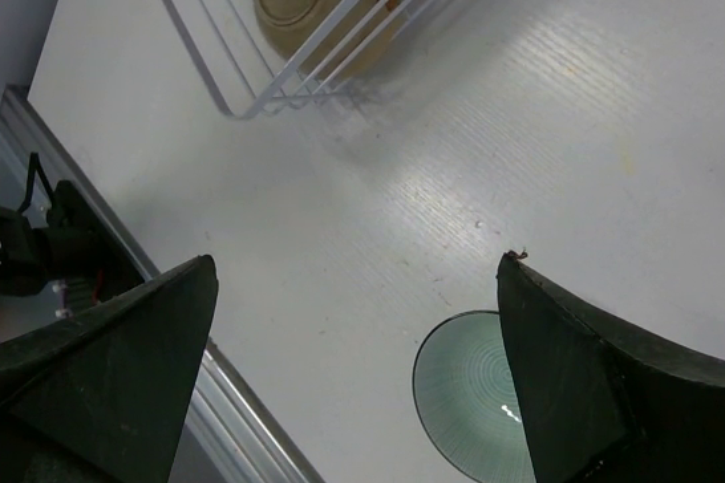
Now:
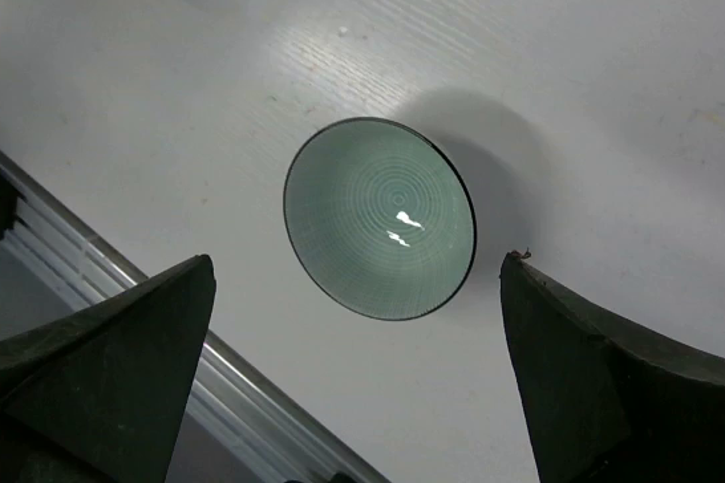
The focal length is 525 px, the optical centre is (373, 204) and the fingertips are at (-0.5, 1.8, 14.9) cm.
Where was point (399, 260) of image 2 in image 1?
[503, 429]
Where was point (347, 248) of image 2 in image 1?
[458, 409]
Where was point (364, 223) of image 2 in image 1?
[475, 389]
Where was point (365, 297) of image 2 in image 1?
[473, 461]
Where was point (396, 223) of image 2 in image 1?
[503, 394]
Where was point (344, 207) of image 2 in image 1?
[461, 372]
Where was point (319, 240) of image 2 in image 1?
[437, 399]
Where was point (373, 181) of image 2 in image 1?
[488, 354]
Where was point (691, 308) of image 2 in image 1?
out of view
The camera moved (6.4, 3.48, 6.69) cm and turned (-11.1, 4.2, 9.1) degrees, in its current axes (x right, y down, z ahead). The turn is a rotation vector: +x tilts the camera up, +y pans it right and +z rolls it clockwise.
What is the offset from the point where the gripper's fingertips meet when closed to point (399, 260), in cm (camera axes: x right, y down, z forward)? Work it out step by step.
Match in image 1: (503, 429)
Lens distortion: small
With the camera's turn undone = (503, 429) rotated by (11.1, -4.2, -9.1) degrees = (480, 296)
Shift in x = 480 - 399 = 81 px
Pixels from centre = 480 - 373 = 107 px
Depth = (focal length * move right - pixels from centre * move ahead) / shift = (525 * 6.4 - 107 * 6.69) / 81 = (3360 - 715.83) / 81 = 2644.17 / 81 = 32.6 cm
Right of the camera = (x - centre x) * depth / focal length = (399 - 373) * 32.6 / 525 = 1.6 cm
Down from the camera = (y - centre y) * depth / focal length = (260 - 204) * 32.6 / 525 = 3.5 cm
Offset = (right, down, depth) - fingertips = (1.6, 3.5, 32.6) - (-0.5, 1.8, 14.9) = (2.1, 1.7, 17.7) cm
Would the fingertips close on that exact spot? no
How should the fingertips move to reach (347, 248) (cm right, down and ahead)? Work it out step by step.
Match in image 1: (458, 409)
Lens distortion: small
With the camera's turn undone = (458, 409) rotated by (11.1, -4.2, -9.1) degrees = (437, 286)
Shift in x = 437 - 347 = 90 px
Pixels from centre = 437 - 373 = 64 px
Depth = (focal length * move right - pixels from centre * move ahead) / shift = (525 * 6.4 - 64 * 6.69) / 90 = (3360 - 428.16) / 90 = 2931.84 / 90 = 32.6 cm
Right of the camera = (x - centre x) * depth / focal length = (347 - 373) * 32.6 / 525 = -1.6 cm
Down from the camera = (y - centre y) * depth / focal length = (248 - 204) * 32.6 / 525 = 2.7 cm
Offset = (right, down, depth) - fingertips = (-1.6, 2.7, 32.6) - (-0.5, 1.8, 14.9) = (-1.1, 0.9, 17.7) cm
Would the fingertips close on that exact spot? no
